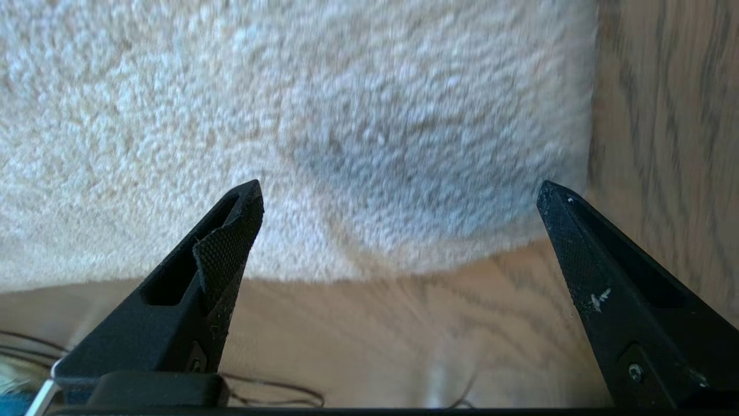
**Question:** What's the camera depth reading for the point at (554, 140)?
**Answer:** 0.121 metres

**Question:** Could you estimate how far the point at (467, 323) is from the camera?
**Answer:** 0.290 metres

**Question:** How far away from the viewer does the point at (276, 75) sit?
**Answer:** 0.116 metres

